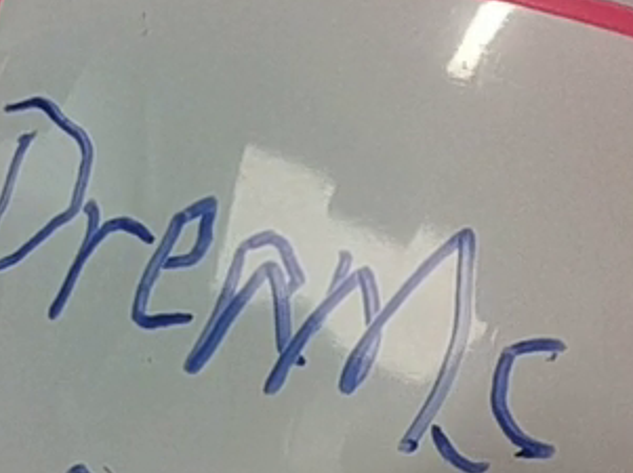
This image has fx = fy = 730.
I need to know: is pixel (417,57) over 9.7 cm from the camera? Yes.
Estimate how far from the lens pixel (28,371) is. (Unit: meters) Pixel (28,371) sits about 0.161 m away.
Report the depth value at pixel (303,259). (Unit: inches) It's 5.6 in away.
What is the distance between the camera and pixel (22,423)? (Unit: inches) It's 6.4 in away.
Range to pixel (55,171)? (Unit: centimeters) Close to 16.0 cm.
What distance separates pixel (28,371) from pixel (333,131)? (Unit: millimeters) Around 91 mm, point to point.
